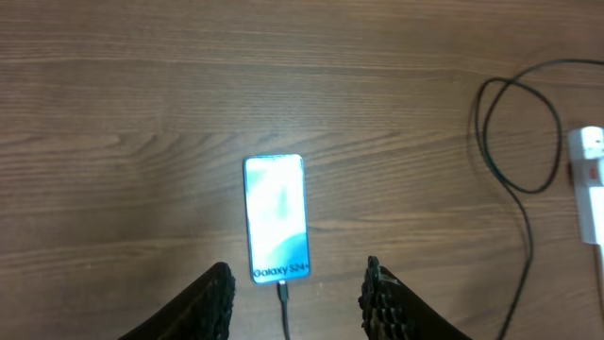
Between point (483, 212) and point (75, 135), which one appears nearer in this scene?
point (75, 135)

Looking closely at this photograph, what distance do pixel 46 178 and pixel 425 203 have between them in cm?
48.4

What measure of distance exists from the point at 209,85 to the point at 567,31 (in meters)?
0.665

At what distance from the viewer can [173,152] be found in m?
0.369

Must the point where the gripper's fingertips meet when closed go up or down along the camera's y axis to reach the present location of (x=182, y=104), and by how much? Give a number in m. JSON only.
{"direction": "up", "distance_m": 0.115}

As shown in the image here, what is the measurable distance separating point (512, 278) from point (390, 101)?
1.165 ft

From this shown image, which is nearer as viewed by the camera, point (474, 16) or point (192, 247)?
point (192, 247)

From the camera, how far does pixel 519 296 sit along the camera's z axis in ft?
1.639

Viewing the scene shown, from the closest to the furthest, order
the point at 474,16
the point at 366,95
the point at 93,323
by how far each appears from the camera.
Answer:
the point at 93,323
the point at 366,95
the point at 474,16

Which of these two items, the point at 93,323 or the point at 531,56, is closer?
the point at 93,323

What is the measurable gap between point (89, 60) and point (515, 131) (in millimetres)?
639

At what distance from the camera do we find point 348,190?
42.8 cm

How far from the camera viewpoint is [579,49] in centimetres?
58.1

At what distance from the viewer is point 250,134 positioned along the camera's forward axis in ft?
1.300

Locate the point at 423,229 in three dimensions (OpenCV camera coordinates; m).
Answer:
(0.180, 0.089, 0.458)

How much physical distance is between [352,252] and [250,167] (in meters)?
0.182

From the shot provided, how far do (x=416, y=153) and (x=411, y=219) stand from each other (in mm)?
99

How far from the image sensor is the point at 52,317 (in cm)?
32.5

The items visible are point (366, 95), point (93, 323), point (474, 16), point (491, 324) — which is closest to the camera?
point (93, 323)

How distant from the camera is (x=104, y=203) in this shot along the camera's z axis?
0.345 meters

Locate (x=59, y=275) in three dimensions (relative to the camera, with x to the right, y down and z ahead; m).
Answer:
(-0.263, 0.114, 0.329)

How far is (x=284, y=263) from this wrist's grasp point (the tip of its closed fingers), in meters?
0.305

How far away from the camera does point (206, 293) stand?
0.072 m

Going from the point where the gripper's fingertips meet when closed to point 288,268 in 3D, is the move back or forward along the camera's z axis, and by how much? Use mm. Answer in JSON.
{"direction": "forward", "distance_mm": 293}

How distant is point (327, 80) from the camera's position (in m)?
0.431

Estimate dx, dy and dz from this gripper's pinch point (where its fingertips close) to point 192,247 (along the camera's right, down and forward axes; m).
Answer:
(-0.131, 0.059, 0.273)

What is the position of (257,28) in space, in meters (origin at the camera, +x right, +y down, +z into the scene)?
(-0.061, -0.189, 0.409)
